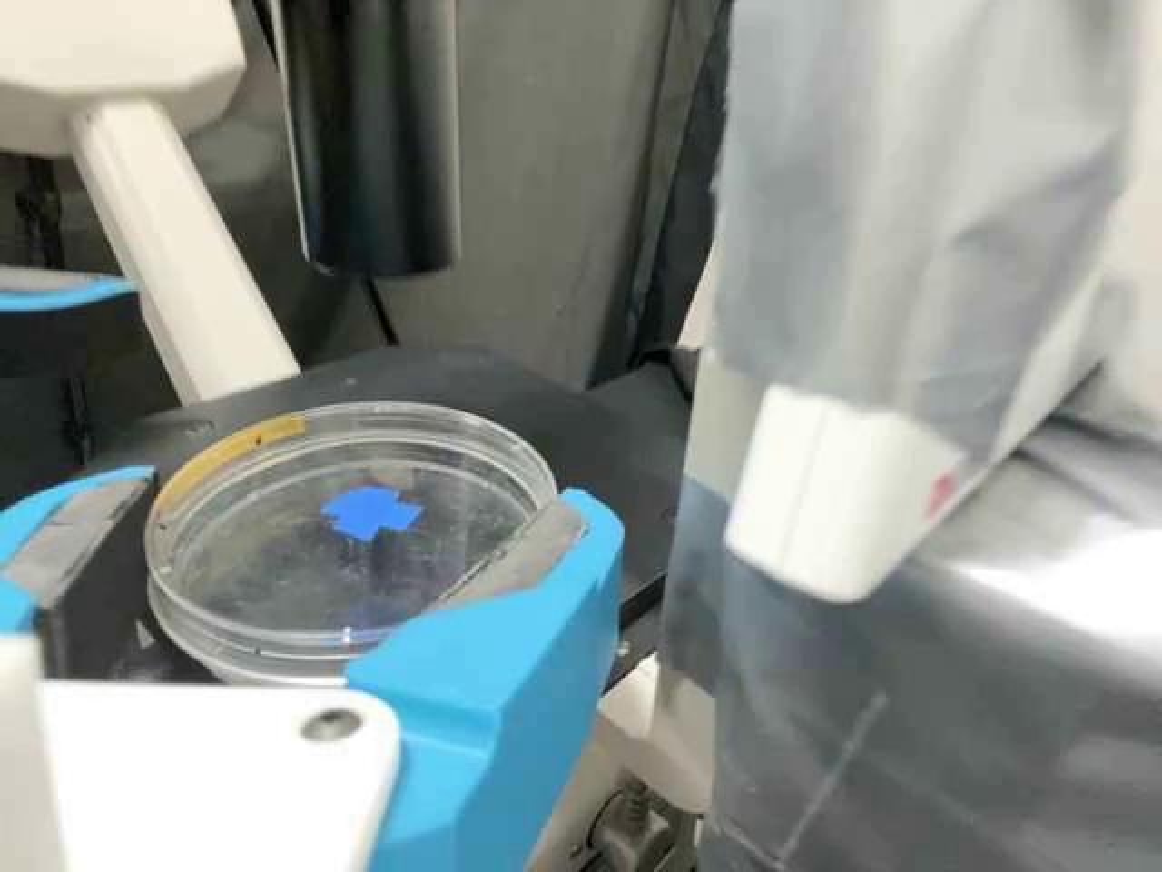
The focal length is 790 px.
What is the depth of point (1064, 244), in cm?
9.1
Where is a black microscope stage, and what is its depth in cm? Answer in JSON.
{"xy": [543, 386], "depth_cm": 34.1}
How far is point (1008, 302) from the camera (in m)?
0.09
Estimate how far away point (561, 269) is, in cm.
110.6
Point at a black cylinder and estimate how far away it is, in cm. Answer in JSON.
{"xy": [374, 146], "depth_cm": 20.4}
